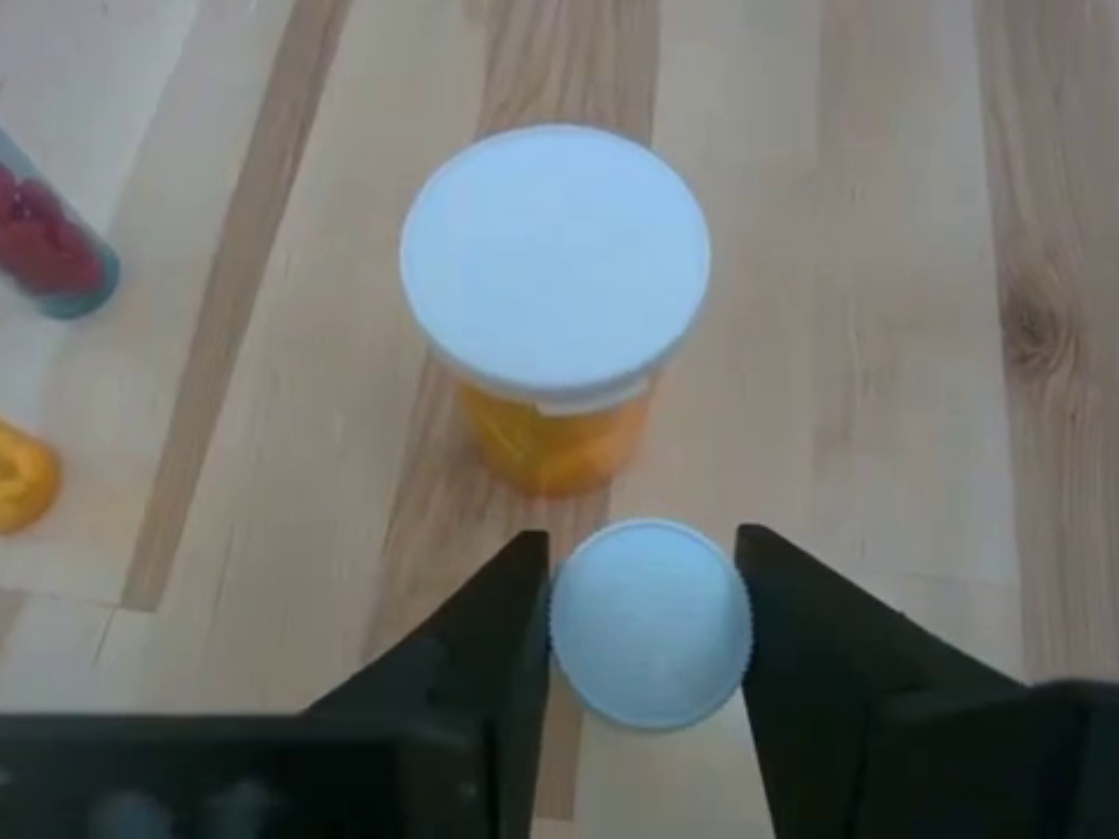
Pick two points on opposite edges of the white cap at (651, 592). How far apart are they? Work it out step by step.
Actual size ≈ 2.7 cm
Opposite edges: (651, 518), (651, 730)
Size in pixels = 730 − 518 = 212 px
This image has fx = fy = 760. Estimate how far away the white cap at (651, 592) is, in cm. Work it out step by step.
Depth = focal length × actual size ÷ size in pixels = 760 × 2.7 ÷ 212 = 9.7 cm
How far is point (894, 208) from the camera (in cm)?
19.2
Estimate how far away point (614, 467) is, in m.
0.163
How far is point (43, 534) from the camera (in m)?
0.162
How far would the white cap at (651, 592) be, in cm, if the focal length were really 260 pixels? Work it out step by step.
Depth = focal length × actual size ÷ size in pixels = 260 × 2.7 ÷ 212 = 3.3 cm
